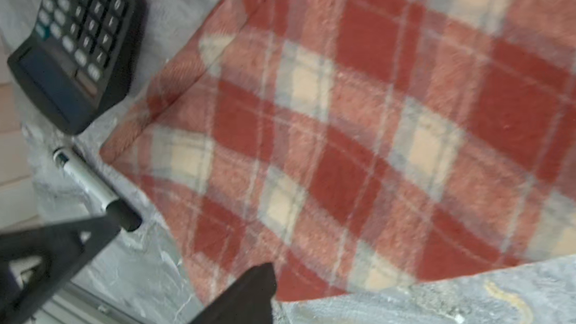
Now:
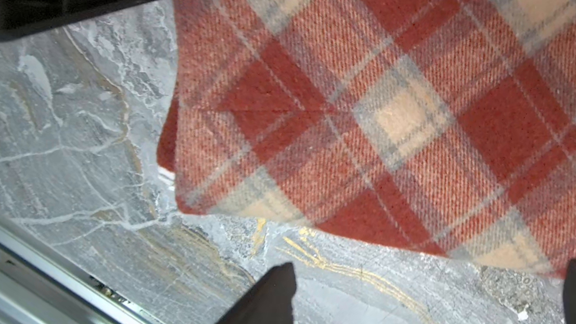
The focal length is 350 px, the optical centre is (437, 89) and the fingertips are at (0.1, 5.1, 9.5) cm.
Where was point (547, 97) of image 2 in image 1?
[353, 144]
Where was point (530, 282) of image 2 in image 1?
[447, 287]
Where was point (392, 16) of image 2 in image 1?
[248, 148]
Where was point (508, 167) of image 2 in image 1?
[345, 211]
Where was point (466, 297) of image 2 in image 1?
[413, 316]
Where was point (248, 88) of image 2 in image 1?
[203, 232]
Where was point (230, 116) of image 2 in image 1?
[201, 253]
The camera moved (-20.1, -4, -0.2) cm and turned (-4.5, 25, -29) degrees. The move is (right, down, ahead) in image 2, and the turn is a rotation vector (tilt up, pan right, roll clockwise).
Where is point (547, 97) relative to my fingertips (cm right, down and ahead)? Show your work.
In image 1: (353, 144)
Lens distortion: small
Without the rotation = (353, 144) rotated by (4.5, -25, 29) degrees = (152, 23)
Disparity in x = 152 - 547 = -395 px
Pixels from centre = 152 - 437 = -285 px
Depth = (focal length * move right - pixels from centre * move ahead) / disparity = (350 * (-20.1) - (-285) * (-0.2)) / (-395) = (-7035 - 57) / (-395) = -7092 / (-395) = 18.0 cm
Right of the camera = (x - centre x) * depth / focal length = (547 - 437) * 18.0 / 350 = 5.7 cm
Down from the camera = (y - centre y) * depth / focal length = (97 - 89) * 18.0 / 350 = 0.4 cm
From the fingertips = (right, down, depth) - fingertips = (5.7, 0.4, 18.0) - (0.1, 5.1, 9.5) = (5.6, -4.7, 8.5) cm
Between the fingers? no
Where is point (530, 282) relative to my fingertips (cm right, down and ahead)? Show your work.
In image 1: (447, 287)
Lens distortion: small
Without the rotation = (447, 287) rotated by (4.5, -25, 29) degrees = (189, 217)
Disparity in x = 189 - 530 = -341 px
Pixels from centre = 189 - 437 = -248 px
Depth = (focal length * move right - pixels from centre * move ahead) / disparity = (350 * (-20.1) - (-248) * (-0.2)) / (-341) = (-7035 - 49.6) / (-341) = -7084.6 / (-341) = 20.8 cm
Right of the camera ≈ 5.5 cm
Down from the camera ≈ 10.7 cm
From the fingertips = (right, down, depth) - fingertips = (5.5, 10.7, 20.8) - (0.1, 5.1, 9.5) = (5.4, 5.6, 11.3) cm
Between the fingers? no
